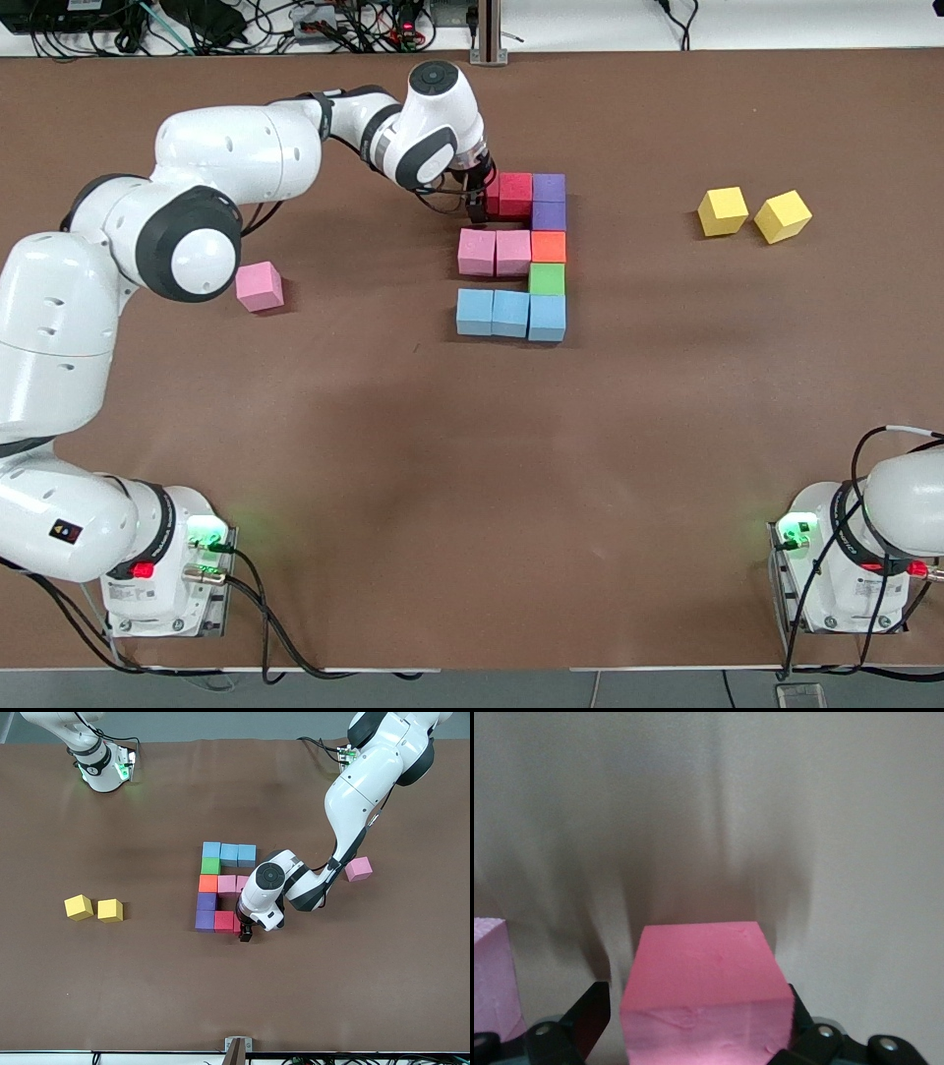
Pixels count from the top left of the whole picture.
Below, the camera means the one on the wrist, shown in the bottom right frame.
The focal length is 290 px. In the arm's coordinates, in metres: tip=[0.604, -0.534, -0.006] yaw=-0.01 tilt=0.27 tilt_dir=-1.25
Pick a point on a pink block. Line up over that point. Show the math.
Pink block: pixel (493, 969)
Spot straight below the gripper: (693, 998)
Error right in the picture ≈ -0.093 m
Error up in the picture ≈ 0.036 m
Picture right, in the arm's axes = (cos(yaw), sin(yaw)) = (cos(-0.01), sin(-0.01)) = (1.000, -0.010)
Picture up, in the arm's axes = (-sin(yaw), cos(yaw)) = (0.010, 1.000)
Move = error right × picture right + error up × picture up = -0.093 × (1.000, -0.010) + 0.036 × (0.010, 1.000) = (-0.093, 0.037) m
New position = tip + move = (0.604, -0.534) + (-0.093, 0.037) = (0.511, -0.497) m
Distance to move = √((-0.093)² + 0.037²) = 0.100 m
Lined up before the move (within 0.02 m)? 0.100 ≥ 0.02, so no
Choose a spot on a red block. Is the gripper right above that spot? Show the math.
Red block: pixel (701, 980)
Spot straight below the gripper: (693, 998)
Error right in the picture ≈ 0.004 m
Error up in the picture ≈ 0.047 m
Picture right, in the arm's axes = (cos(yaw), sin(yaw)) = (cos(-0.01), sin(-0.01)) = (1.000, -0.010)
Picture up, in the arm's axes = (-sin(yaw), cos(yaw)) = (0.010, 1.000)
Move = error right × picture right + error up × picture up = 0.004 × (1.000, -0.010) + 0.047 × (0.010, 1.000) = (0.004, 0.047) m
New position = tip + move = (0.604, -0.534) + (0.004, 0.047) = (0.608, -0.487) m
Distance to move = √(0.004² + 0.047²) = 0.047 m
Lined up (within 0.02 m)? 0.047 ≥ 0.02, so no
